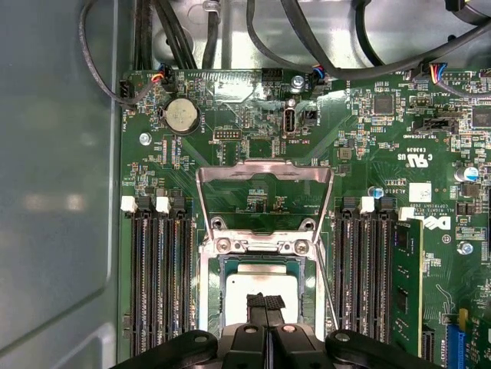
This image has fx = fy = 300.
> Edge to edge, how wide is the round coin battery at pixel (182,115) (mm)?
21
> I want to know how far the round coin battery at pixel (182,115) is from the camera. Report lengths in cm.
18.4
